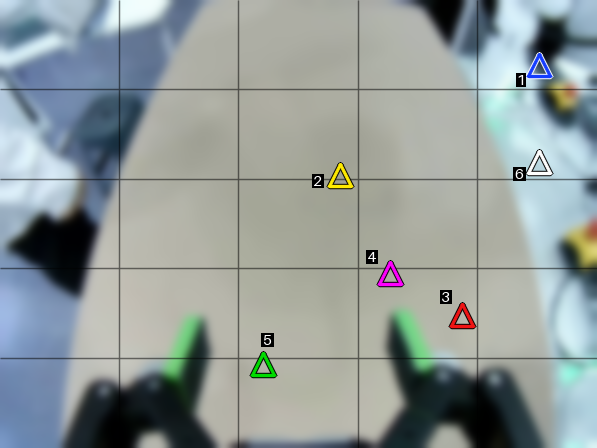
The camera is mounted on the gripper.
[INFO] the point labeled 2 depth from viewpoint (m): 0.452
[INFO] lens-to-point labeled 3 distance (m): 0.356
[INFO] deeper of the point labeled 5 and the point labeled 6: point labeled 6
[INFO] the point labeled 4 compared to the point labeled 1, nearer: point labeled 4
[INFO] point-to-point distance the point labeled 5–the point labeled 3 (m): 0.233
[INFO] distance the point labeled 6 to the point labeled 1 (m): 0.491
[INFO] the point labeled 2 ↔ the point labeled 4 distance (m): 0.150
